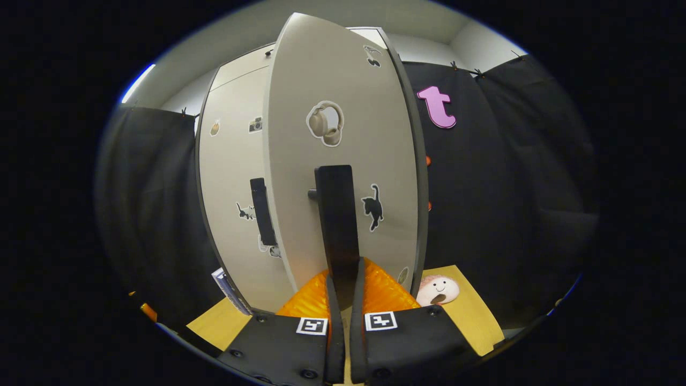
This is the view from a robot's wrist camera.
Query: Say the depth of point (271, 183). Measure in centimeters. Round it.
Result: Roughly 10 cm.
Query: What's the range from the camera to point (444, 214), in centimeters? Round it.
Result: Roughly 45 cm.
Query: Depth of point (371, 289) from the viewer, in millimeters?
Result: Roughly 98 mm.
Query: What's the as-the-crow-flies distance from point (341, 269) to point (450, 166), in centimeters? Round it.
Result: Roughly 47 cm.
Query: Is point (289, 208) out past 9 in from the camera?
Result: No.
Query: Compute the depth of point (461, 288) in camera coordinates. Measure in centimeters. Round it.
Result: Roughly 30 cm.
